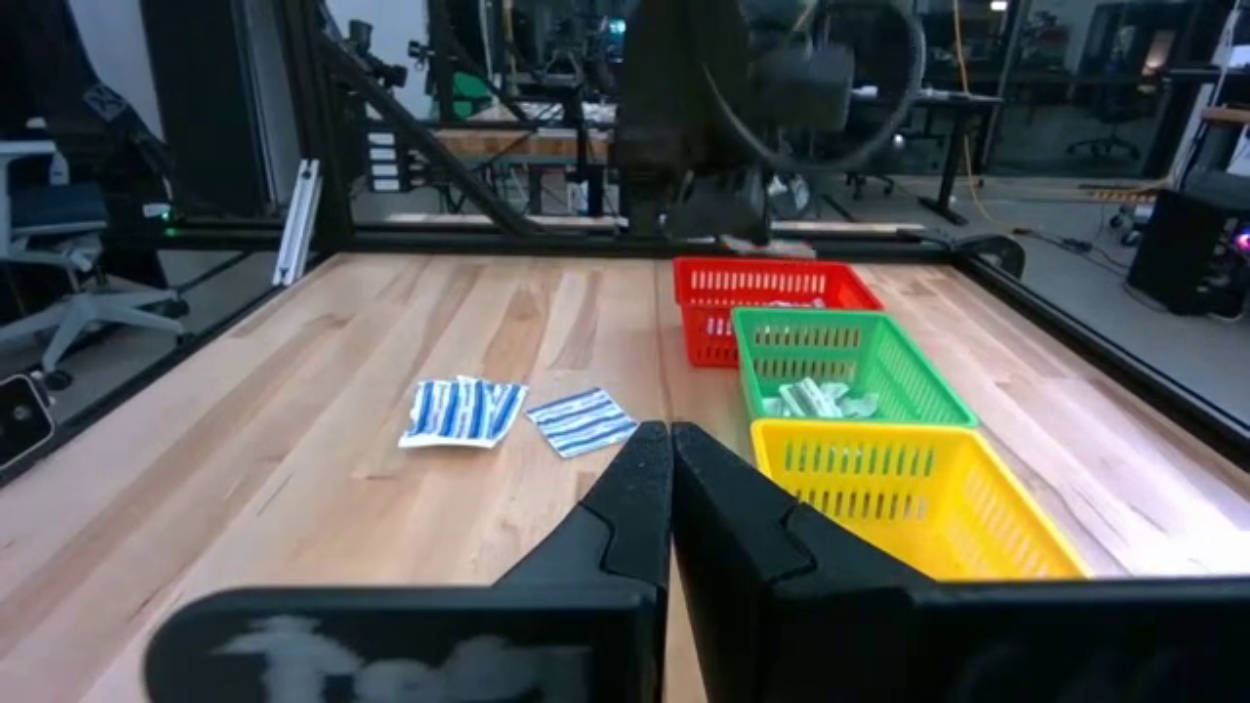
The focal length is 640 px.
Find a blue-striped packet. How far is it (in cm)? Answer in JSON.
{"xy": [583, 422], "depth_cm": 41.9}
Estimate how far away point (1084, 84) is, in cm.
389.1
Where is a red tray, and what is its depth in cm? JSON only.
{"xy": [723, 284], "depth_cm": 56.1}
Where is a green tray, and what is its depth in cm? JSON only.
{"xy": [848, 348], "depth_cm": 45.3}
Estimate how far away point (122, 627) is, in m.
0.27
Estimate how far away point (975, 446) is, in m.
0.30
